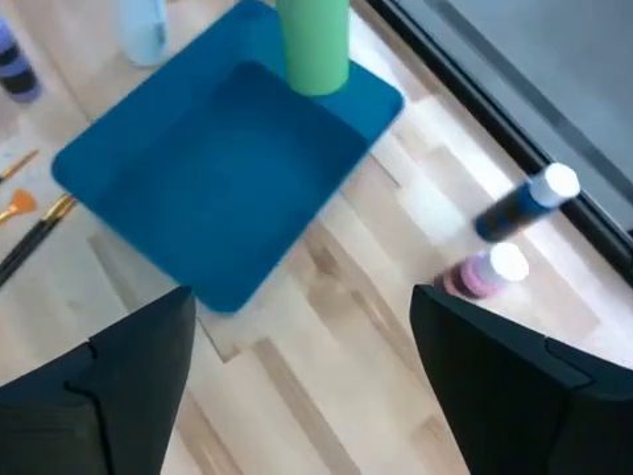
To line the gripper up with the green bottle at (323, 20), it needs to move 2.2 centimeters right.
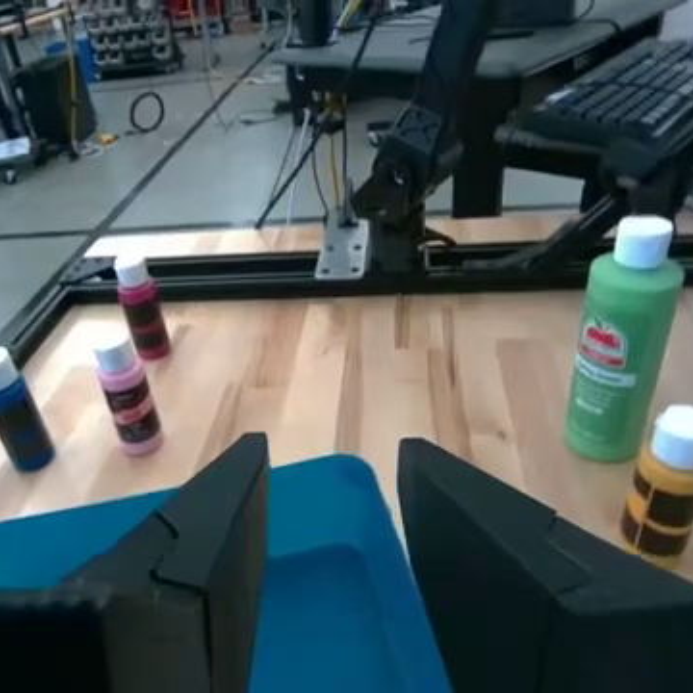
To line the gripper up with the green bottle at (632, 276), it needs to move 19.2 centimeters right.
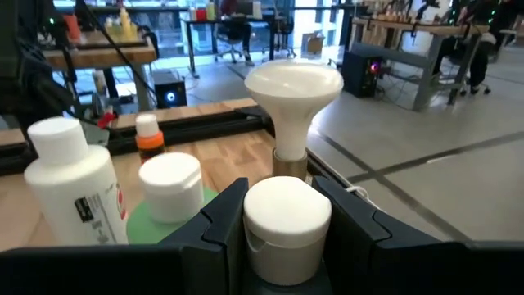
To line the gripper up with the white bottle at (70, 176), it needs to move 13.1 centimeters left.
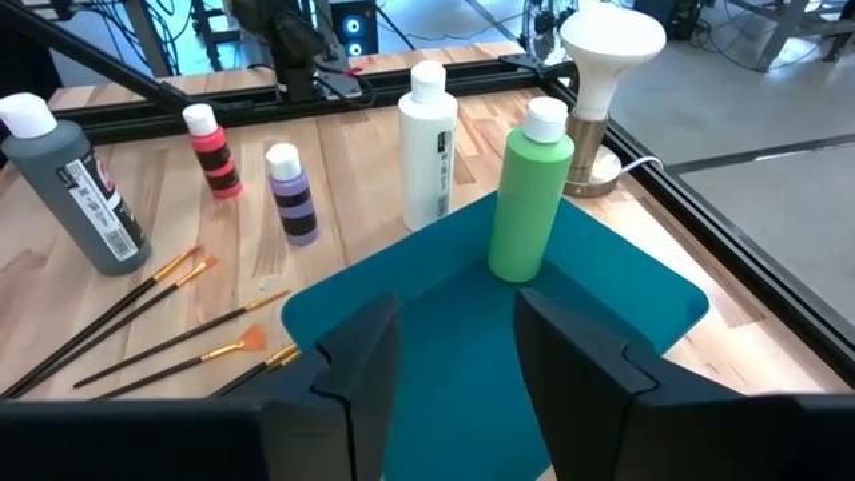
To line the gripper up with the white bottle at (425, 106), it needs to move 1.1 centimeters left.
